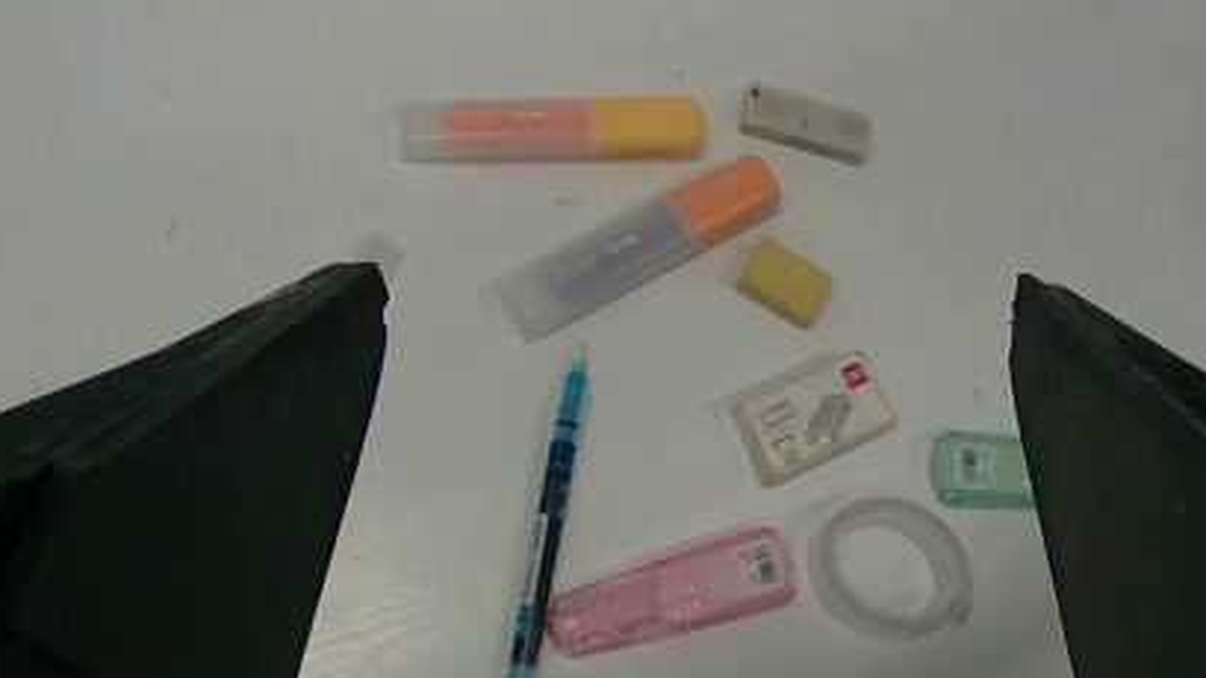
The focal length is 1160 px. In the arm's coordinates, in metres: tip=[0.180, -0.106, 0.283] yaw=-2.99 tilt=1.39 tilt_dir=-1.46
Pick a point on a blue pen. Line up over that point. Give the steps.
Blue pen: pixel (532, 623)
Spot straight below the gripper: (515, 604)
Gap right in the picture ≈ 0.005 m
Gap up in the picture ≈ -0.007 m
Picture right, in the arm's axes = (cos(yaw), sin(yaw)) = (cos(-2.99), sin(-2.99)) = (-0.989, -0.151)
Picture up, in the arm's axes = (-sin(yaw), cos(yaw)) = (0.151, -0.989)
Move = gap right · picture right + gap up · picture up = 0.005 · (-0.989, -0.151) + (-0.007) · (0.151, -0.989) = (-0.006, 0.006) m
Target = tip + move = (0.180, -0.106) + (-0.006, 0.006) = (0.174, -0.100) m
Distance to move = √((-0.006)² + 0.006²) = 0.008 m
Lined up before the move (within 0.02 m)? 0.008 < 0.02, so yes
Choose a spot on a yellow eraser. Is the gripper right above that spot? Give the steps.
Yellow eraser: pixel (785, 284)
Spot straight below the gripper: (515, 604)
Gap right in the picture ≈ 0.090 m
Gap up in the picture ≈ 0.120 m
Picture right, in the arm's axes = (cos(yaw), sin(yaw)) = (cos(-2.99), sin(-2.99)) = (-0.989, -0.151)
Picture up, in the arm's axes = (-sin(yaw), cos(yaw)) = (0.151, -0.989)
Move = gap right · picture right + gap up · picture up = 0.090 · (-0.989, -0.151) + 0.120 · (0.151, -0.989) = (-0.071, -0.132) m
Target = tip + move = (0.180, -0.106) + (-0.071, -0.132) = (0.109, -0.238) m
Distance to move = √((-0.071)² + (-0.132)²) = 0.150 m
Lined up (within 0.02 m)? 0.150 ≥ 0.02, so no
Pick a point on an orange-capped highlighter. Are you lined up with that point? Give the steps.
Orange-capped highlighter: pixel (732, 196)
Spot straight below the gripper: (515, 604)
Gap right in the picture ≈ 0.067 m
Gap up in the picture ≈ 0.153 m
Picture right, in the arm's axes = (cos(yaw), sin(yaw)) = (cos(-2.99), sin(-2.99)) = (-0.989, -0.151)
Picture up, in the arm's axes = (-sin(yaw), cos(yaw)) = (0.151, -0.989)
Move = gap right · picture right + gap up · picture up = 0.067 · (-0.989, -0.151) + 0.153 · (0.151, -0.989) = (-0.043, -0.161) m
Target = tip + move = (0.180, -0.106) + (-0.043, -0.161) = (0.137, -0.267) m
Distance to move = √((-0.043)² + (-0.161)²) = 0.167 m
Lined up (within 0.02 m)? 0.167 ≥ 0.02, so no
